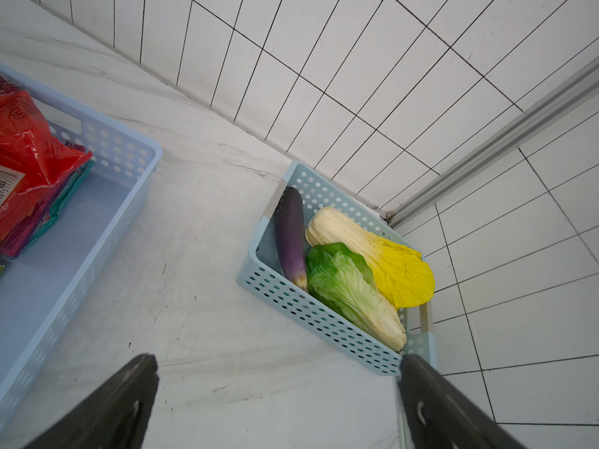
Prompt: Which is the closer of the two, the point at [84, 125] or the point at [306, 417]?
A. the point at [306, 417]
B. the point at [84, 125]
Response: B

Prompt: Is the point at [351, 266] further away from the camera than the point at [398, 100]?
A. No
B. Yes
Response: A

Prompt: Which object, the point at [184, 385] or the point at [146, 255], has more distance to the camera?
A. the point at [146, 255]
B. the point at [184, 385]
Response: A

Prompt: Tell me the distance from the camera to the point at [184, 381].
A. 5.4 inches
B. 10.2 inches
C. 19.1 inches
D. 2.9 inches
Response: B

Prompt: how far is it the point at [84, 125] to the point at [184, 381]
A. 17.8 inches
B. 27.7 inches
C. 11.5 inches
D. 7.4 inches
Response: C

